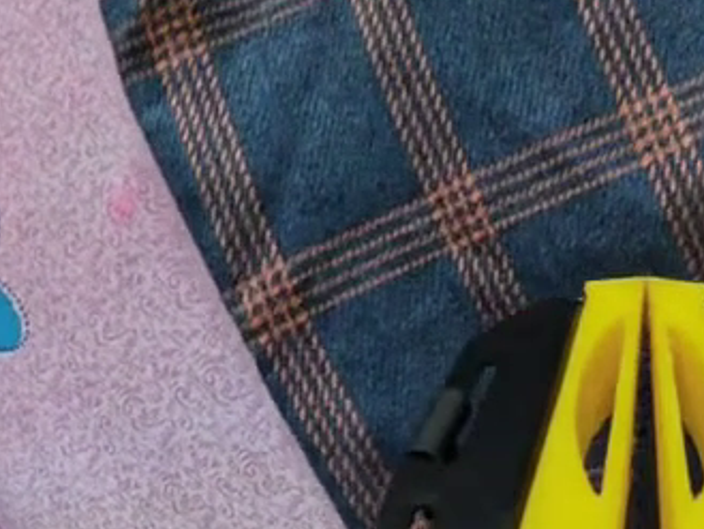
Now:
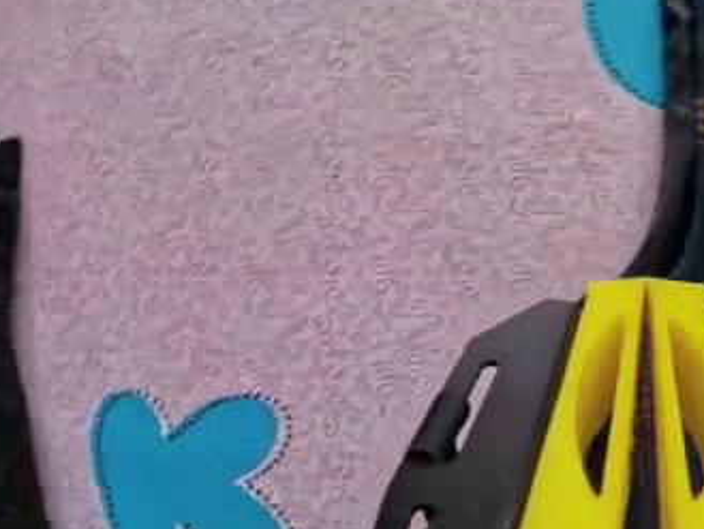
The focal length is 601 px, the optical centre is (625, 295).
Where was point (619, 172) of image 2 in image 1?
out of view
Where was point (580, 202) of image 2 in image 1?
out of view
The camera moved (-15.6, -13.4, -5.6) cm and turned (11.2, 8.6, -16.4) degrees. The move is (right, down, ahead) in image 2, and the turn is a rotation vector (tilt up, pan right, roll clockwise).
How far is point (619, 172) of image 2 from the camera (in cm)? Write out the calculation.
In image 1: out of view, so can't triangulate
Depth by eye ≈ 22.5 cm
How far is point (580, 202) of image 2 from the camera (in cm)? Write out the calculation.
In image 1: out of view, so can't triangulate
Depth by eye ≈ 22.2 cm
